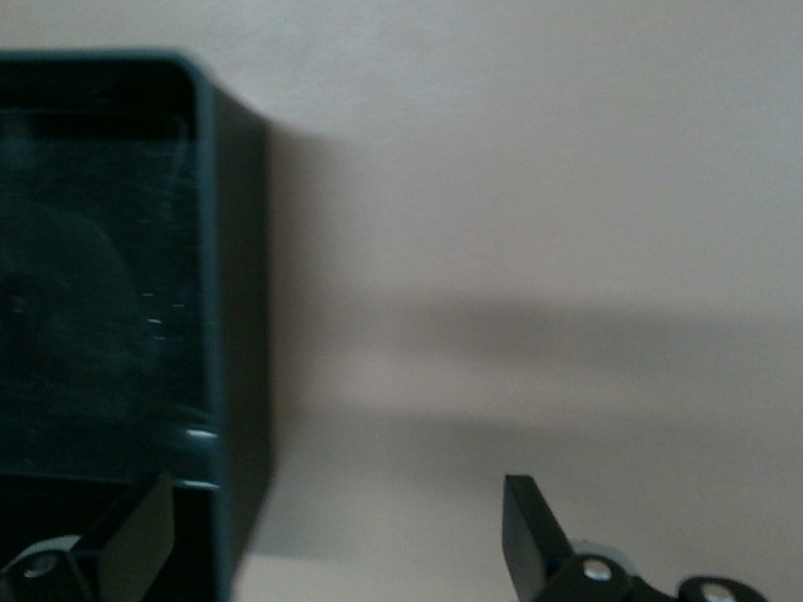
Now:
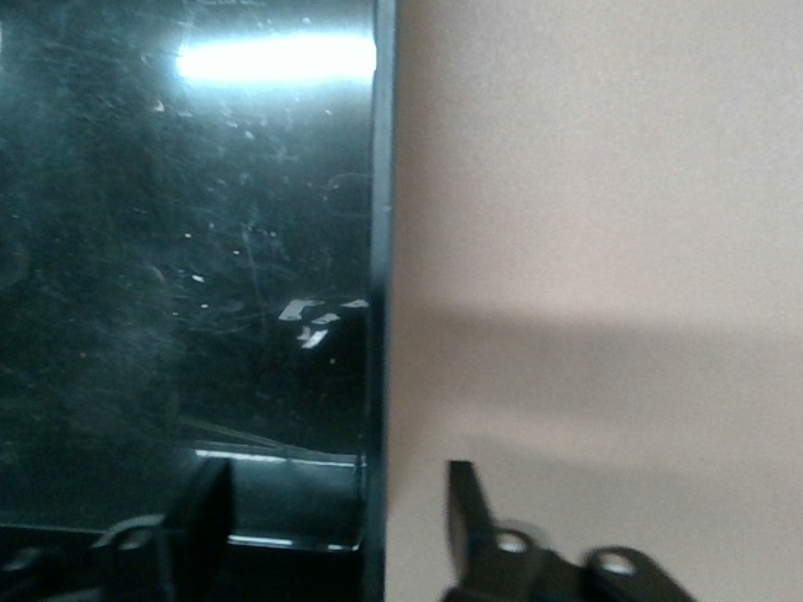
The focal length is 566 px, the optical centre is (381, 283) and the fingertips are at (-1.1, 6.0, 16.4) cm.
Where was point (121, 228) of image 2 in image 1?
[108, 289]
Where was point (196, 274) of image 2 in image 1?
[154, 318]
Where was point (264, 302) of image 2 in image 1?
[194, 335]
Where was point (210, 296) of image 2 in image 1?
[165, 332]
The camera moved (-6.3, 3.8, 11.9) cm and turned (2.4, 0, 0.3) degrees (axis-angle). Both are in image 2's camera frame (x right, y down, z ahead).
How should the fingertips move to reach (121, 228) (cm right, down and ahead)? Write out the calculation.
In image 1: (108, 289)
Lens distortion: small
With the camera's turn undone = (108, 289) rotated by (-2.4, 0, -0.3) degrees = (108, 314)
Parallax in y = 314 - 228 = 86 px
Pixels from centre = 314 - 283 = 31 px
Depth = (focal length × move down - pixels from centre × move ahead) / parallax = (566 × 3.8 - 31 × 11.9) / 86 = (2150.8 - 368.9) / 86 = 1781.9 / 86 = 20.7 cm
Right of the camera = (x - centre x) × depth / focal length = (121 - 381) × 20.7 / 566 = -9.5 cm
Down from the camera = (y - centre y) × depth / focal length = (228 - 283) × 20.7 / 566 = -2.0 cm
Offset = (right, down, depth) - fingertips = (-9.5, -2.0, 20.7) - (-1.1, 6.0, 16.4) = (-8.4, -8.0, 4.3) cm
If I closed now, would that point be between the fingertips? no
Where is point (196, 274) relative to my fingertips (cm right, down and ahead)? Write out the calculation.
In image 1: (154, 318)
Lens distortion: small
With the camera's turn undone = (154, 318) rotated by (-2.4, 0, -0.3) degrees = (153, 343)
Parallax in y = 343 - 274 = 69 px
Pixels from centre = 343 - 283 = 60 px
Depth = (focal length × move down - pixels from centre × move ahead) / parallax = (566 × 3.8 - 60 × 11.9) / 69 = (2150.8 - 714) / 69 = 1436.8 / 69 = 20.8 cm
Right of the camera = (x - centre x) × depth / focal length = (196 - 381) × 20.8 / 566 = -6.8 cm
Down from the camera = (y - centre y) × depth / focal length = (274 - 283) × 20.8 / 566 = -0.3 cm
Offset = (right, down, depth) - fingertips = (-6.8, -0.3, 20.8) - (-1.1, 6.0, 16.4) = (-5.7, -6.3, 4.4) cm
If I closed now, would that point be between the fingertips? no
